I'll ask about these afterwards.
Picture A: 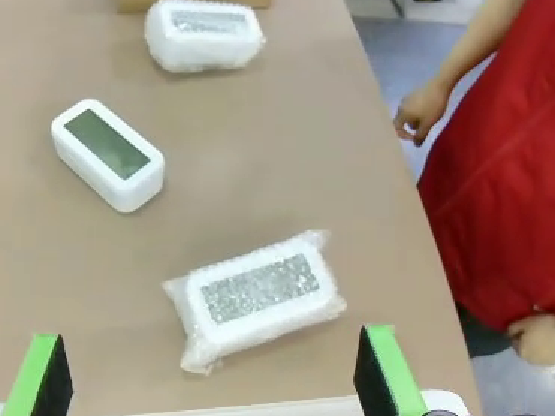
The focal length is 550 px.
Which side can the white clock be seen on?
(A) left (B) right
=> A
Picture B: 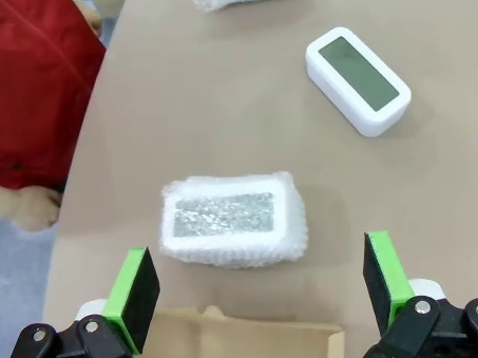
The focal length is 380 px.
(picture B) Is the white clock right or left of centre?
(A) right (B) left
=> A
